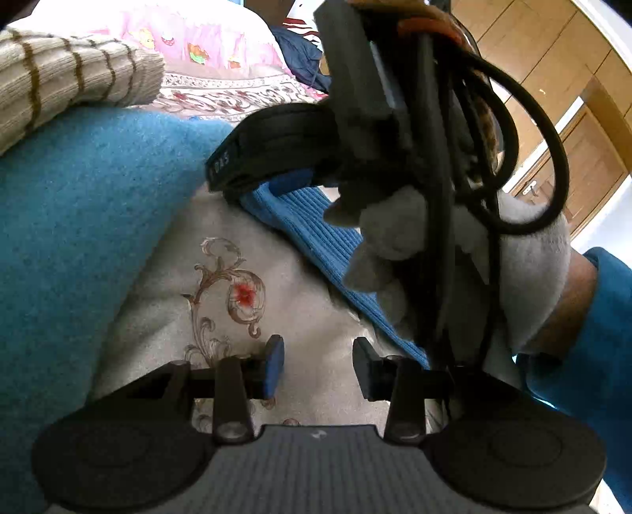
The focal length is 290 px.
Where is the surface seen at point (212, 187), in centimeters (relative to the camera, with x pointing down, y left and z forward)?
(-4.6, 5.7, 14.6)

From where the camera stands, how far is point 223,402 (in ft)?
0.23

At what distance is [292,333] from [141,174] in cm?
12.1

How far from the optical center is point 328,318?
19.9cm

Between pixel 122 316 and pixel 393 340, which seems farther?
pixel 393 340

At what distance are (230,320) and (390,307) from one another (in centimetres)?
8.3

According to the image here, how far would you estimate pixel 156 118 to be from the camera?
0.422 feet

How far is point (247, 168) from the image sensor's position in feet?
0.40

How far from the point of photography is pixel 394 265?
12.2 centimetres

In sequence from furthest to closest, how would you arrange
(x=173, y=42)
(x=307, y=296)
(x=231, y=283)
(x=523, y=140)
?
(x=523, y=140) > (x=173, y=42) > (x=307, y=296) > (x=231, y=283)

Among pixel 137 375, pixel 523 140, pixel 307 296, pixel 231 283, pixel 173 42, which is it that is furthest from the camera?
pixel 523 140

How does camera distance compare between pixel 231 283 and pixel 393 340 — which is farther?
pixel 393 340

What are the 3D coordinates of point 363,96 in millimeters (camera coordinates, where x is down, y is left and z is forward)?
(-52, -13, 75)

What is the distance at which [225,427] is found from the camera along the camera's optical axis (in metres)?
0.06

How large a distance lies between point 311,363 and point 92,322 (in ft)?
0.39

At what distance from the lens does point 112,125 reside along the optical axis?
0.321ft

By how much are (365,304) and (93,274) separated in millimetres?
180

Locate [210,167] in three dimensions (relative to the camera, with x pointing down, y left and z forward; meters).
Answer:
(-0.056, 0.057, 0.140)

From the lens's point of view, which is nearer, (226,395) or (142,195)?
(226,395)

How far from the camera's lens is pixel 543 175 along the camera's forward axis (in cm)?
202.5

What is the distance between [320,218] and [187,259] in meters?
0.12

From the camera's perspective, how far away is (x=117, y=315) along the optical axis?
11.6cm

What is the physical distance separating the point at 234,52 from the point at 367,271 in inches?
24.83
